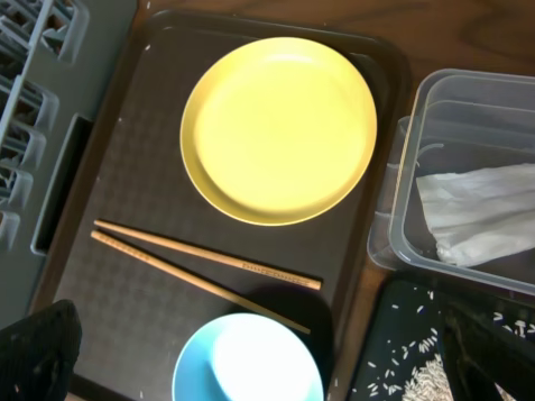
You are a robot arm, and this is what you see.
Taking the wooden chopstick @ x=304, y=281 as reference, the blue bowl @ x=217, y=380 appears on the left side in the photo.
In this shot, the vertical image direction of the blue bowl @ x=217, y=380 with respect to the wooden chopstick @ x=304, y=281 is down.
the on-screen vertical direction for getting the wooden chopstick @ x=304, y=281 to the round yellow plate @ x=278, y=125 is up
